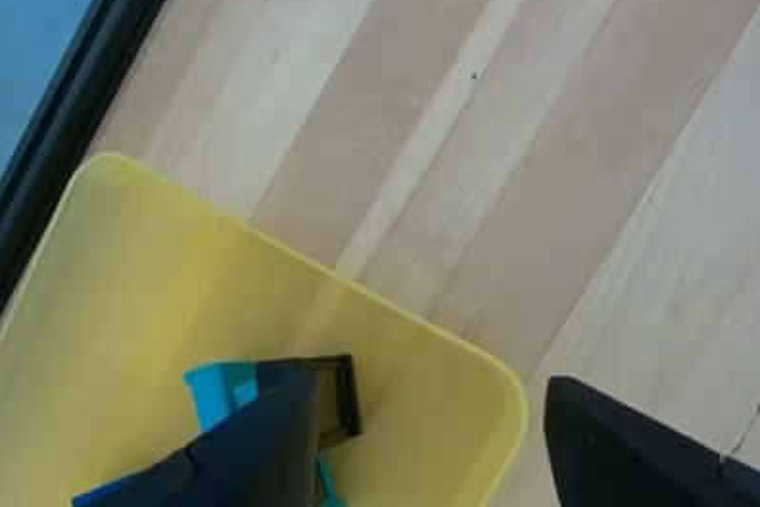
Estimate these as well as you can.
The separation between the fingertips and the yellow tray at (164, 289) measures 21.6 cm.
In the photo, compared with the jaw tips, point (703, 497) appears lower.
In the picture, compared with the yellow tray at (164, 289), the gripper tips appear lower.
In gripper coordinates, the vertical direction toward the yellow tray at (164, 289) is down.
